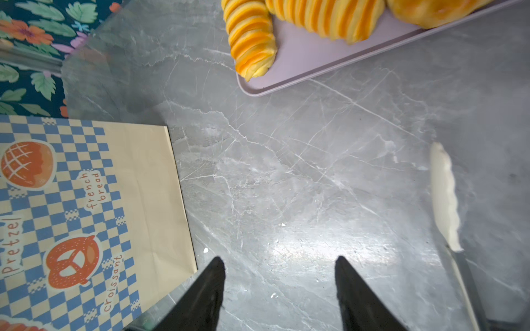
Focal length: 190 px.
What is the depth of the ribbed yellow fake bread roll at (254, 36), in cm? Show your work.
Physical span ≈ 6.2 cm
Edges: (228, 41), (272, 33)
Span in pixels = √((272 − 228)² + (41 − 33)²) = 45 px
Distance from the camera = focal length × physical span / span in pixels = 190 × 6.2 / 45 = 26.2 cm
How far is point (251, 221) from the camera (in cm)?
30.6
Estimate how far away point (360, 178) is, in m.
0.234
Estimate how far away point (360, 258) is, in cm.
24.0
